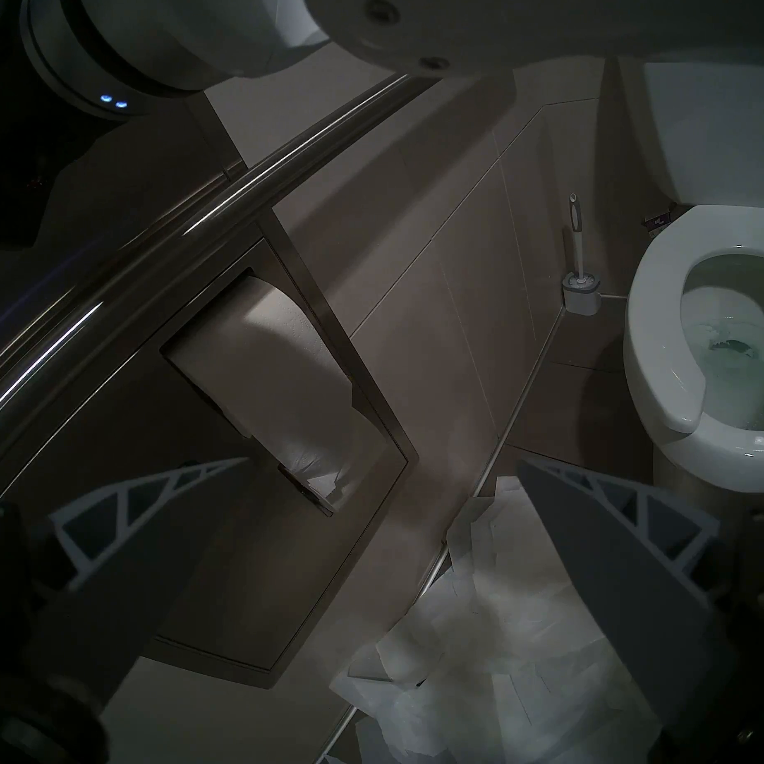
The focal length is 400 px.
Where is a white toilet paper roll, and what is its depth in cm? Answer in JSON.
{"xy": [276, 368], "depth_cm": 39.7}
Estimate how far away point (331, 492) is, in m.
0.482
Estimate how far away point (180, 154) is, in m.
0.338
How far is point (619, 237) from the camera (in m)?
1.070
